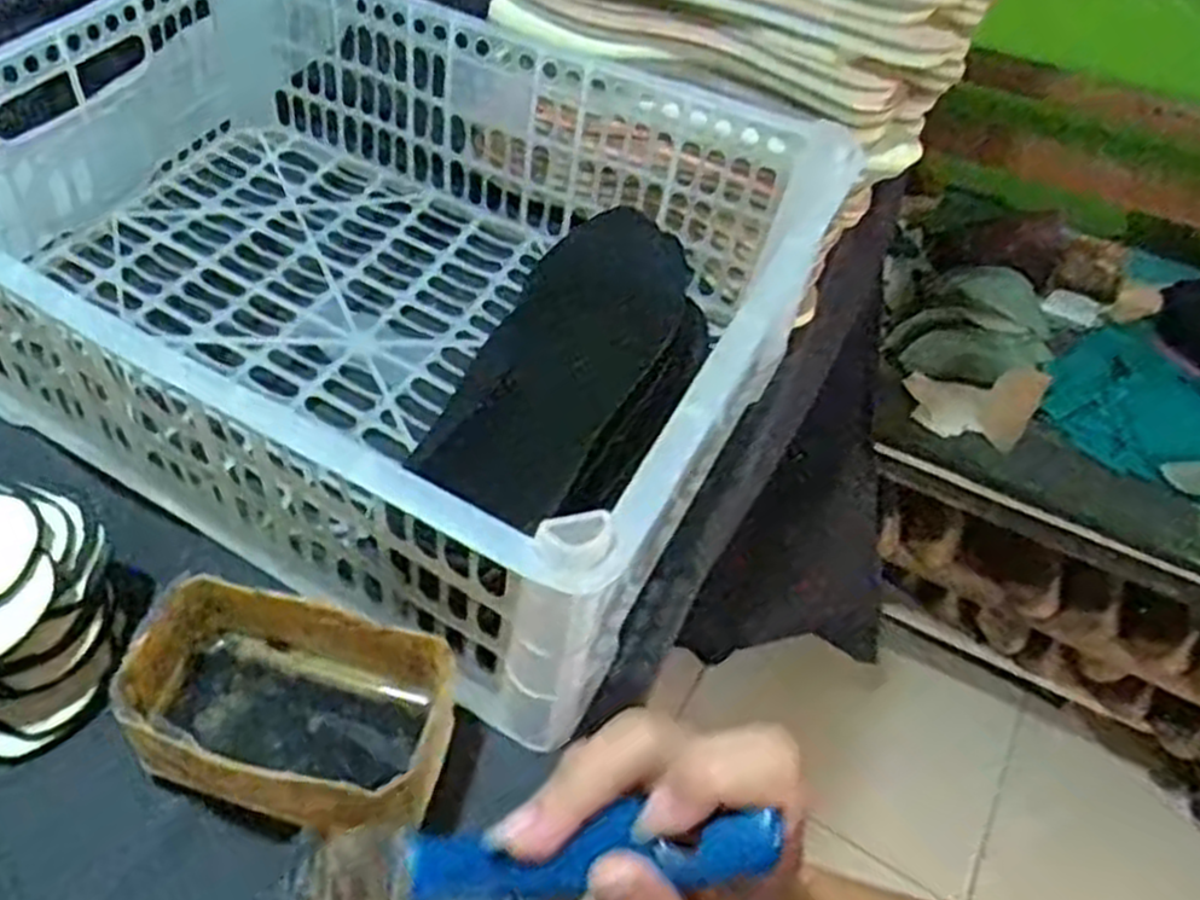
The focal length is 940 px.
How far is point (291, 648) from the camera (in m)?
0.357
